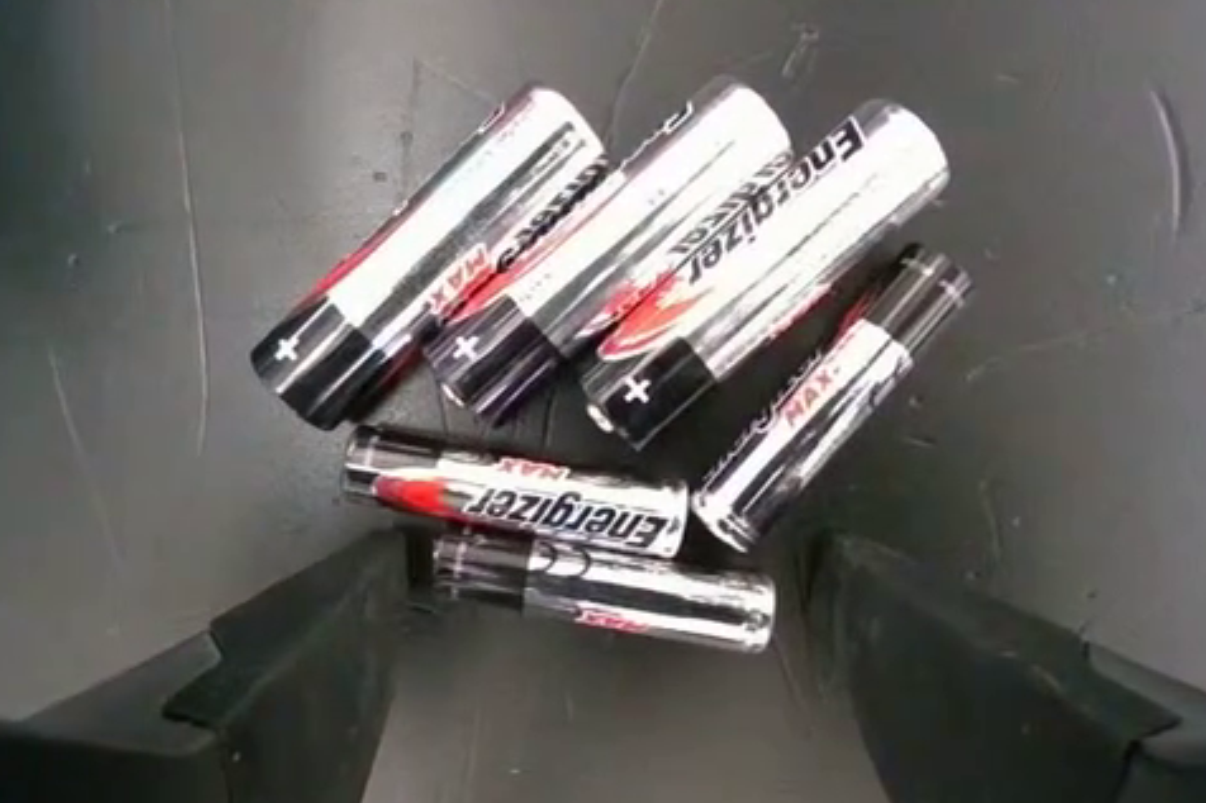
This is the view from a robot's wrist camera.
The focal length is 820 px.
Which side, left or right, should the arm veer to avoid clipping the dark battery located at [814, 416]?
left
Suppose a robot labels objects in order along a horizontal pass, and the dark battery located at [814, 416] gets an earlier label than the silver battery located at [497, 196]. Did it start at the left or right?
right
